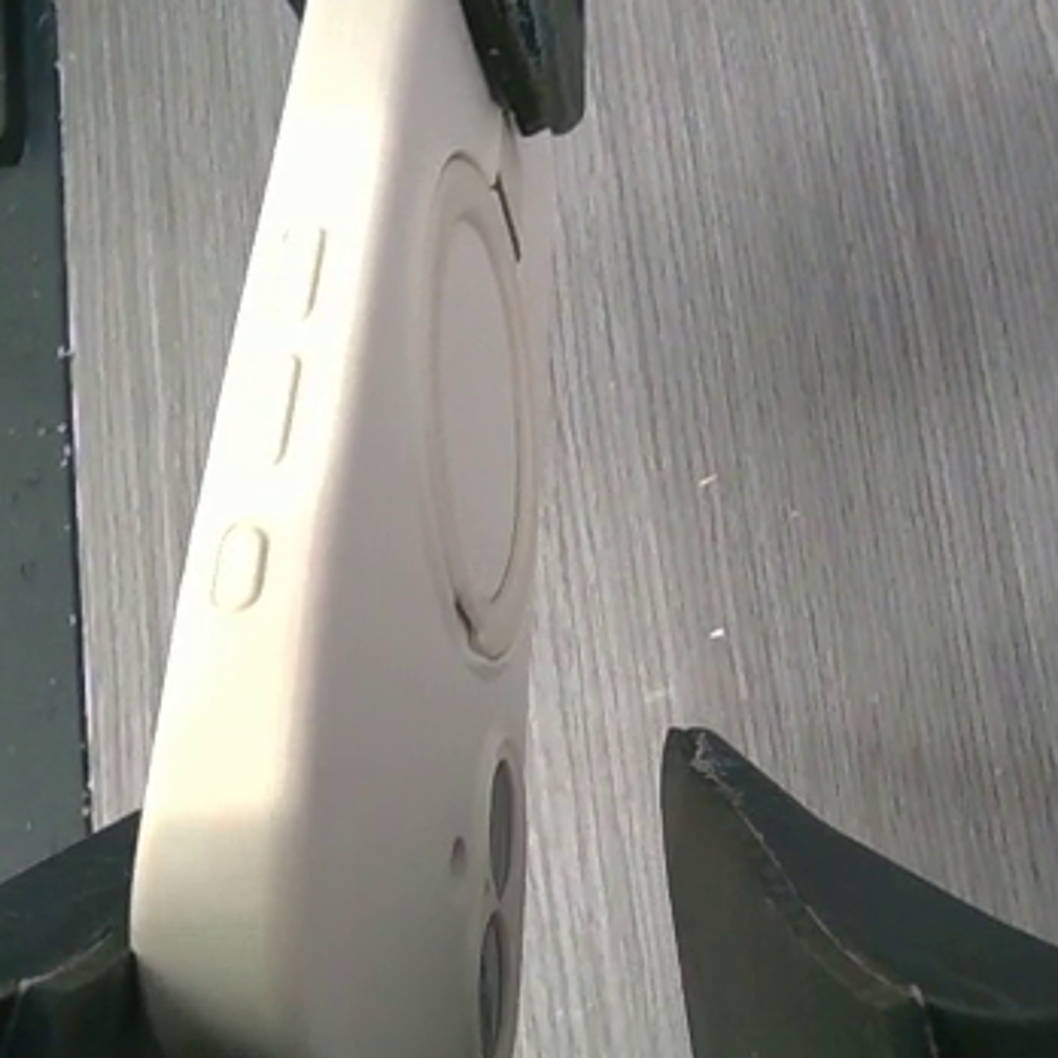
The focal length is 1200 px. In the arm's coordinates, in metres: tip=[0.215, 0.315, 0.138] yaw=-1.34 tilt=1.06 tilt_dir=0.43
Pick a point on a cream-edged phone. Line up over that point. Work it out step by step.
Cream-edged phone: pixel (335, 825)
Spot straight below the gripper: (484, 756)
Gap right in the image ≈ 0.012 m (measured in the arm's xy plane; from this camera angle, the point appears left of the landing spot)
Gap up in the image ≈ -0.007 m
Image right, in the arm's axes = (cos(yaw), sin(yaw)) = (cos(-1.34), sin(-1.34)) = (0.229, -0.973)
Image up, in the arm's axes = (-sin(yaw), cos(yaw)) = (0.973, 0.229)
Move = gap right · image right + gap up · image up = 0.012 · (0.229, -0.973) + (-0.007) · (0.973, 0.229) = (-0.004, -0.013) m
Target = tip + move = (0.215, 0.315) + (-0.004, -0.013) = (0.211, 0.302) m
Length of the move = √((-0.004)² + (-0.013)²) = 0.014 m
Lined up before moving (within 0.02 m)? 0.014 < 0.02, so yes
